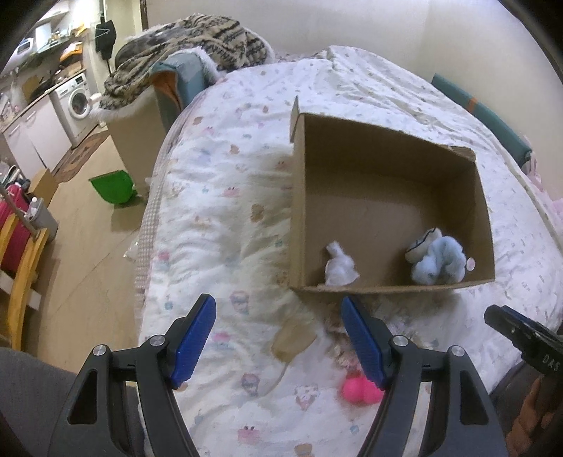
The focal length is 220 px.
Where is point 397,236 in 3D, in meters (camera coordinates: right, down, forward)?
(0.173, -0.004, 0.284)

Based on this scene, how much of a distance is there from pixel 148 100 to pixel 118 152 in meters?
0.362

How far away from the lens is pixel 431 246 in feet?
0.745

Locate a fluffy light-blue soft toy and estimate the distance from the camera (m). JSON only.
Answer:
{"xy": [436, 260], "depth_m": 0.213}

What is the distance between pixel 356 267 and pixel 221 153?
29.8 cm

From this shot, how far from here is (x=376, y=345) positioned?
0.233 feet

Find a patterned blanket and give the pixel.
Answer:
[183,46]

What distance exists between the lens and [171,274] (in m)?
0.252

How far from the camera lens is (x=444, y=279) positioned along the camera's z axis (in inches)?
8.31

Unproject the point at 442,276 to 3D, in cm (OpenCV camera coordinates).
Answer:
(20.5, 4.6, 21.2)

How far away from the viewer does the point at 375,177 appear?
30.5 cm

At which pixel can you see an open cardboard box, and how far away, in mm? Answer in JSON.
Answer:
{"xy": [387, 141], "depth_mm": 226}

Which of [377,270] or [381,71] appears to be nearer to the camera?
[377,270]

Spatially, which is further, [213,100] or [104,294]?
[104,294]

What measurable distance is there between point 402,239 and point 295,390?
24.8 centimetres

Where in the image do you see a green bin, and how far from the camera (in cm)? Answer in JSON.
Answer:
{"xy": [113, 186], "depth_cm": 80.5}

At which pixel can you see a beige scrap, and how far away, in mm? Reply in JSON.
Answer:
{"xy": [294, 341], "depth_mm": 210}

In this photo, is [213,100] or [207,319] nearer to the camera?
[207,319]

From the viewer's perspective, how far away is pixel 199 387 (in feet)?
0.593

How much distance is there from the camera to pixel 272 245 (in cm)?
28.4

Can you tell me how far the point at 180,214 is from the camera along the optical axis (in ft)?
0.924

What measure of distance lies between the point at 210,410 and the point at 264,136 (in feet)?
1.563

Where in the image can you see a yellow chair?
(21, 274)
